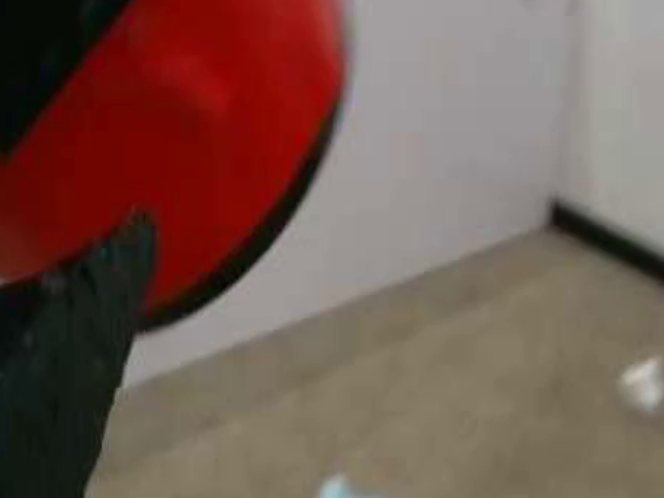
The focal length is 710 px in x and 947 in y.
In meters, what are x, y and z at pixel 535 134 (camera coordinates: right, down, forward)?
(0.416, -0.178, 1.424)

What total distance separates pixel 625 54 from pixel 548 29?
0.16m

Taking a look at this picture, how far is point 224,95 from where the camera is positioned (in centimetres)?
22.9

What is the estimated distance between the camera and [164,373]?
98.2cm

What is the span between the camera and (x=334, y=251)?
44.24 inches

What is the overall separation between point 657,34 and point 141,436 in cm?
106.9

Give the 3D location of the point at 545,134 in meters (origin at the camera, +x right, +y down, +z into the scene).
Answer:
(0.445, -0.181, 1.449)

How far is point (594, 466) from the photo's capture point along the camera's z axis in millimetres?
915

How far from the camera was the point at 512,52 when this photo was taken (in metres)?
1.31

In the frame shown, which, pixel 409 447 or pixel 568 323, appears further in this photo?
pixel 568 323

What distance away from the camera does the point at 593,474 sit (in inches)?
35.60

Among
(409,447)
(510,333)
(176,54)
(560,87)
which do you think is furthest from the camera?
(560,87)

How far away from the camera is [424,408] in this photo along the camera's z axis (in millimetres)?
988

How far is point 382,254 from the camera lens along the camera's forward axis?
1201 mm

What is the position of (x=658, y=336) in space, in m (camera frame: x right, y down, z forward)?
(0.568, 0.113, 1.196)

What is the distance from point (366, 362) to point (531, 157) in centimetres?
57.7

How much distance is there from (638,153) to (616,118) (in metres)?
0.07

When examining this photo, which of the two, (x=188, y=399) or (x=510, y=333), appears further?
(x=510, y=333)

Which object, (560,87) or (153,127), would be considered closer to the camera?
(153,127)

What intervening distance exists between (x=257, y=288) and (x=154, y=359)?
0.16 m

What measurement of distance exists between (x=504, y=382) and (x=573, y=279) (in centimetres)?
37.6

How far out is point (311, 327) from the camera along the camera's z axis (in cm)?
112.1

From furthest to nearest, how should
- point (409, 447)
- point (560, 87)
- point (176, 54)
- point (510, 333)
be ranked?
point (560, 87), point (510, 333), point (409, 447), point (176, 54)
